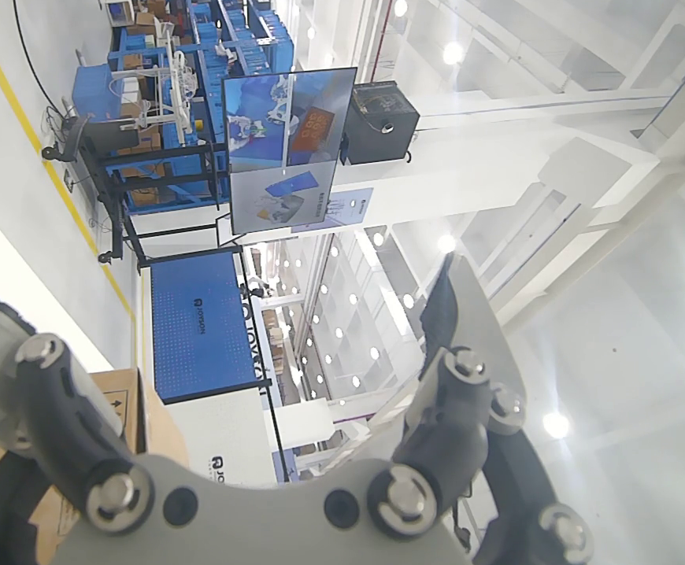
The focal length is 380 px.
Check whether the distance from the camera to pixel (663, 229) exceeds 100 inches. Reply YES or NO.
YES
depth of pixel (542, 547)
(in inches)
About 3.1 inches
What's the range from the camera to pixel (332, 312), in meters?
About 7.072 meters
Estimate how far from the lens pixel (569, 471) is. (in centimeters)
About 560.4 centimeters
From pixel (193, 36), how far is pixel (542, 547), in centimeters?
About 479.9 centimeters
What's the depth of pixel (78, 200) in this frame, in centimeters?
About 213.3 centimeters
